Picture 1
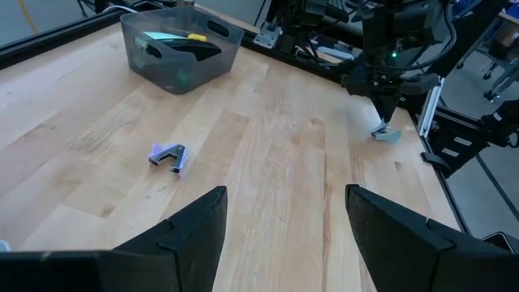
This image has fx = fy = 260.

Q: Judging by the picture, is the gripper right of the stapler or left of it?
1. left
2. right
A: 2
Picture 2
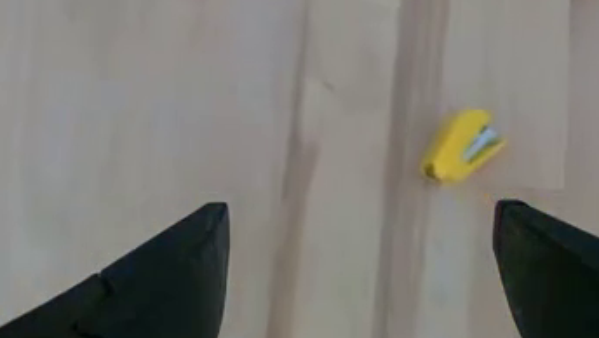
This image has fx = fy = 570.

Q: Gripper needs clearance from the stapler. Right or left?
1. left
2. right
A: 1
